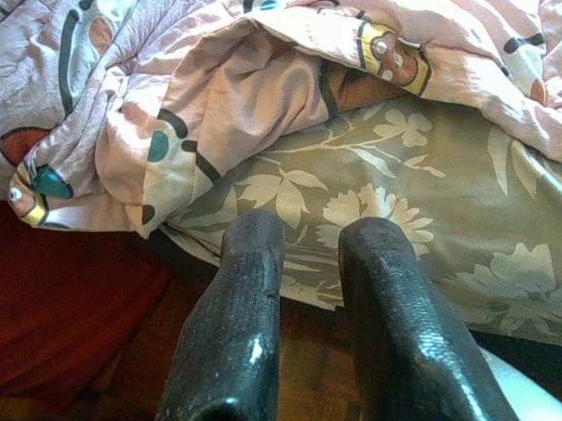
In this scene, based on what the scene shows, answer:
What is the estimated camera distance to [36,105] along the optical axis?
0.366 metres

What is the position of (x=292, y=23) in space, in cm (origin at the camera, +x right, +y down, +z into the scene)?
(1.0, -15.6, 31.2)

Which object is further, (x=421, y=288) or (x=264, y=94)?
(x=264, y=94)

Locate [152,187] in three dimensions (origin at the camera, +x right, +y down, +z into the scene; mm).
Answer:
(-114, -20, 330)

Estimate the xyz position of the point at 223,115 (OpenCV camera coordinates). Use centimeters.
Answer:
(-4.9, -8.1, 32.2)

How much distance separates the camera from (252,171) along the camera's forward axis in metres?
0.359

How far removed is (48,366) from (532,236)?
673 mm

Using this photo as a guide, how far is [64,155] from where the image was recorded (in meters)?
0.382

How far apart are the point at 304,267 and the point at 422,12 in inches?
11.24

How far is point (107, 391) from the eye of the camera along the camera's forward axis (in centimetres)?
69.9

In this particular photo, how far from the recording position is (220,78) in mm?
325

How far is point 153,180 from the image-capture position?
1.076 ft

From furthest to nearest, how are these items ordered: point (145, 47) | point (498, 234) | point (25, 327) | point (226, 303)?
1. point (25, 327)
2. point (145, 47)
3. point (498, 234)
4. point (226, 303)

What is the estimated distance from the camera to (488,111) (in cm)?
30.0

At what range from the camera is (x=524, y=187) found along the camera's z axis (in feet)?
0.994

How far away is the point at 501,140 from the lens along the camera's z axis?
31.3cm

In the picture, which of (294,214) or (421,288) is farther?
(294,214)

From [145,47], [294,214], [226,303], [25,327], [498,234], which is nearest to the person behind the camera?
[226,303]

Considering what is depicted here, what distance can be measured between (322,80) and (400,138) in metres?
0.088

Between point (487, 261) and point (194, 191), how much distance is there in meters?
0.265

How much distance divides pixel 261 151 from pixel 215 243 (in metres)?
0.152

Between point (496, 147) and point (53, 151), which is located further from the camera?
point (53, 151)

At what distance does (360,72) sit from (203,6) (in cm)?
23.1
